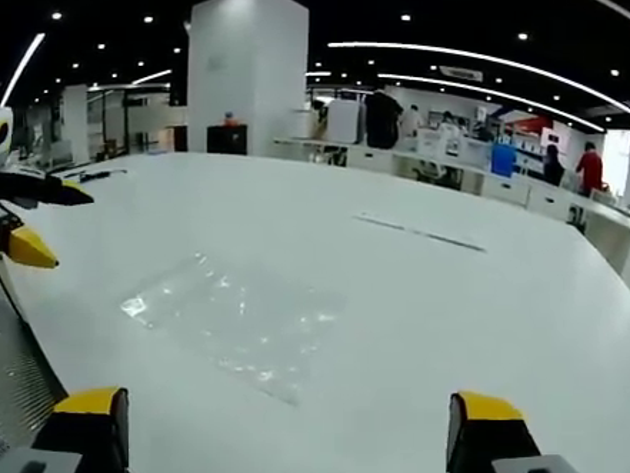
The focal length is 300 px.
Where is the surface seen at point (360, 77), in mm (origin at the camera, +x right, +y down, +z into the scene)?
(1004, -3285, 5630)

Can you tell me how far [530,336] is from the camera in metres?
0.286

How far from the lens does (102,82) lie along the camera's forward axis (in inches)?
185.04

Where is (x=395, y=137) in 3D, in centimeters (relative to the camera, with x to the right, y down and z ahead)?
(69.2, -84.1, 243.5)

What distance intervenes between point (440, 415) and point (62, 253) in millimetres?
572

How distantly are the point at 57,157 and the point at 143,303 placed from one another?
5.809 m

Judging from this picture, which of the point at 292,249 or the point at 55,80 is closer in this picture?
the point at 292,249

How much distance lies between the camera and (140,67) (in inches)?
186.28

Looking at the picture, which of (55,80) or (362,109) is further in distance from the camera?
(55,80)

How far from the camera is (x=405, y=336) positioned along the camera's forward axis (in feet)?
0.951

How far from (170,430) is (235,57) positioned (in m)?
3.088

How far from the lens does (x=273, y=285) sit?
366mm

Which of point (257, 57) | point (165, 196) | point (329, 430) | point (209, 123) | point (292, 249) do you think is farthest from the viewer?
point (209, 123)

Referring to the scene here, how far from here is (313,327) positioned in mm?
295

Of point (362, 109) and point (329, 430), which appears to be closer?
point (329, 430)

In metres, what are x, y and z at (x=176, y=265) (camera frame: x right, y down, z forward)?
(-0.192, 0.039, 0.390)

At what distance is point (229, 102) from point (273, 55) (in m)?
0.670

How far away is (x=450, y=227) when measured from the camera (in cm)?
63.6

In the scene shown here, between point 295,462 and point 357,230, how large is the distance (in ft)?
1.467

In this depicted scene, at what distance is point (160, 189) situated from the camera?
31.15 inches

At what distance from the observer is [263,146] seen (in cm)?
282.8

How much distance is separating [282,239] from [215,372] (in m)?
0.297

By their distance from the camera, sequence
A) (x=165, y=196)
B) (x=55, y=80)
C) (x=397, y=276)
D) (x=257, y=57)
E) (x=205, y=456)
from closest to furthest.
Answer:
1. (x=205, y=456)
2. (x=397, y=276)
3. (x=165, y=196)
4. (x=257, y=57)
5. (x=55, y=80)
